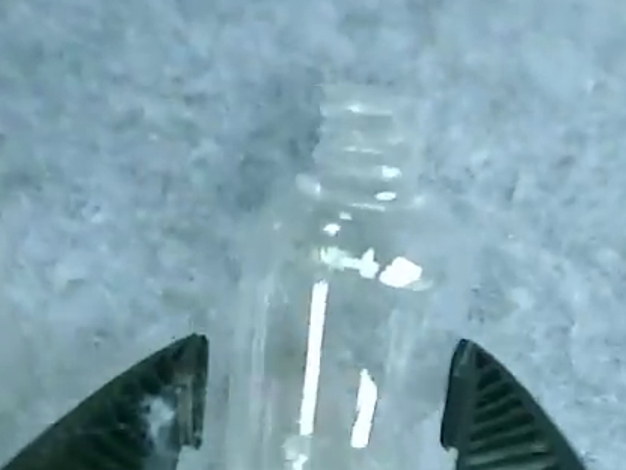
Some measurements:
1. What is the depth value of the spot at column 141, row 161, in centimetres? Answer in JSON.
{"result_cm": 13.5}
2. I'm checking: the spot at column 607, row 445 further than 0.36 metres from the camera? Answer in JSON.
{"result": false}
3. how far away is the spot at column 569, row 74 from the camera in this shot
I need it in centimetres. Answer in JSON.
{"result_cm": 13.4}
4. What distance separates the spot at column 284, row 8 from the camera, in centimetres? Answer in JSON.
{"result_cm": 12.6}
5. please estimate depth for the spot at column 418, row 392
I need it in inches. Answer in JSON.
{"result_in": 5.9}
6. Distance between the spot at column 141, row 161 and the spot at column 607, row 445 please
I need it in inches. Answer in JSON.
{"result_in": 5.0}
